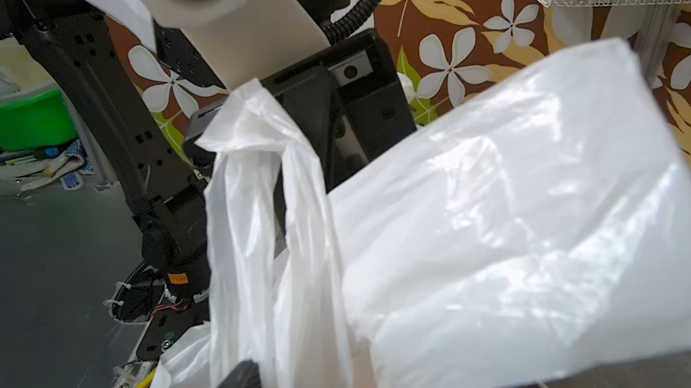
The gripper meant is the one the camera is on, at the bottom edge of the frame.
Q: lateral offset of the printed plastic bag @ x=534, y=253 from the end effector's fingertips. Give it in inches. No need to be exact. right by 1
